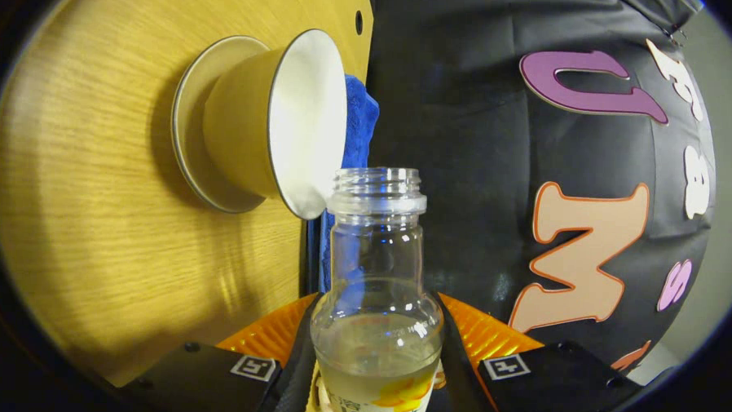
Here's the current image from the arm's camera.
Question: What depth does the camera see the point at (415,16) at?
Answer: Approx. 43.9 cm

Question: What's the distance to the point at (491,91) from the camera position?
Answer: Approx. 44.0 cm

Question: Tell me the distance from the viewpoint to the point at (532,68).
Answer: Approx. 38.6 cm

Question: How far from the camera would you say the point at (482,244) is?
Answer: Approx. 48.1 cm

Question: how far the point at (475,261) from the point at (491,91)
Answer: Approx. 40.0 cm

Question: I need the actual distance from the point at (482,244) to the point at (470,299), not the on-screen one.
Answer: Approx. 13.9 cm

